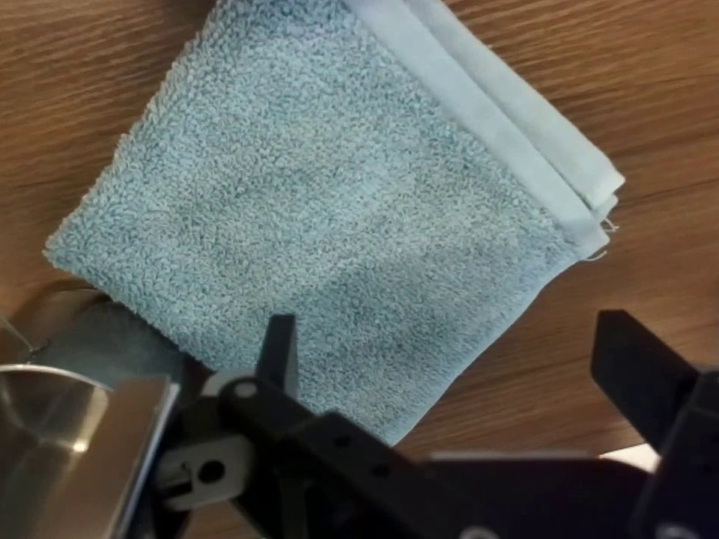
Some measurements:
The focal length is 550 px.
1. Estimate the distance between the camera and point 99,425. Use mm. Leave out the unit.
104
2. point 342,238 vs point 214,25, which is further away
point 342,238
3. How far are point 228,255 and point 529,340 from each other in mm? Leave out the unit.
158
4. Is point 228,255 nearer than 100 mm to the camera or not?
No
5. Looking at this photo, what's the depth of point 529,340 in mm? Leave out the unit.
284
